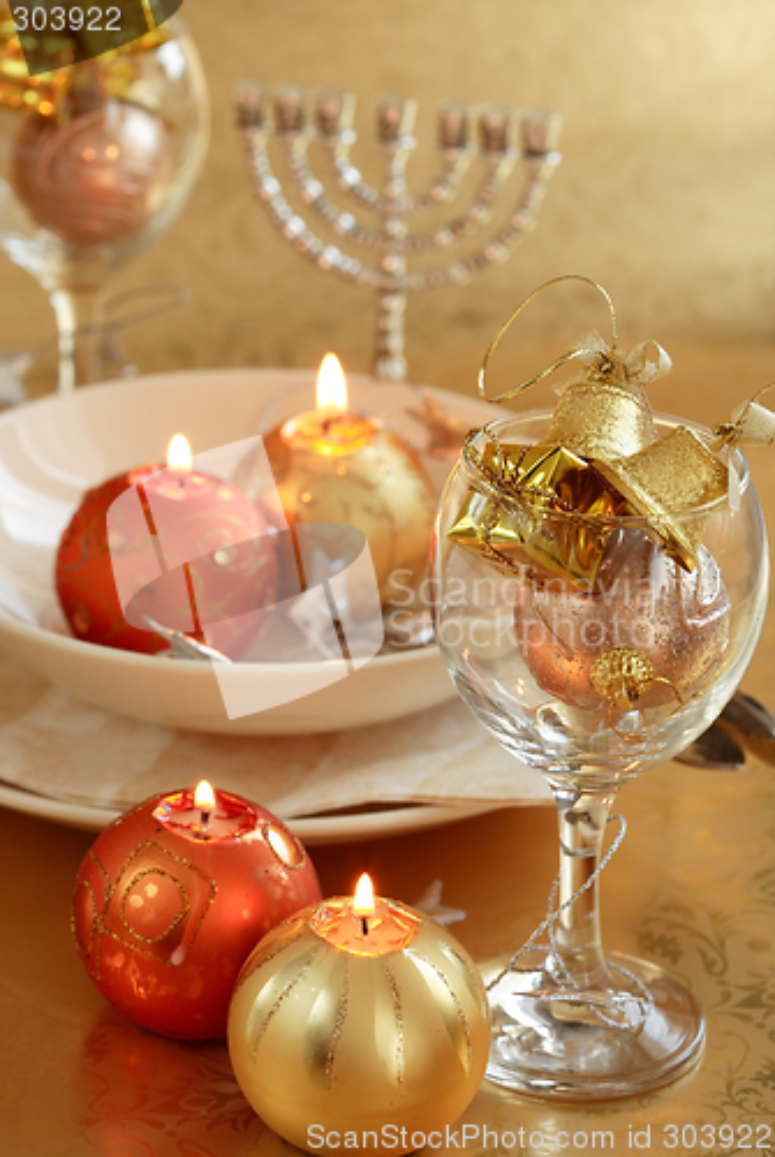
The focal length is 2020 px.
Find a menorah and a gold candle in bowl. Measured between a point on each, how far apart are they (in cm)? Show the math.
Menorah: pixel (394, 190), depth: about 105.9 cm
Gold candle in bowl: pixel (352, 482), depth: about 66.2 cm
Offset across the image: about 17.2 cm
Depth offset = 105.9 - 66.2 = 39.7 cm
Total distance = sqrt(offset across the image^2 + depth offset^2) = sqrt(17.2^2 + 39.7^2) = 43.3 cm
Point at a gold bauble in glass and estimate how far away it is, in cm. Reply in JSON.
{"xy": [628, 625], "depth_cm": 47.0}
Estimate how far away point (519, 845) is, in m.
0.58
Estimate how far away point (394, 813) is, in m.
0.55
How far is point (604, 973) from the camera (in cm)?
52.4
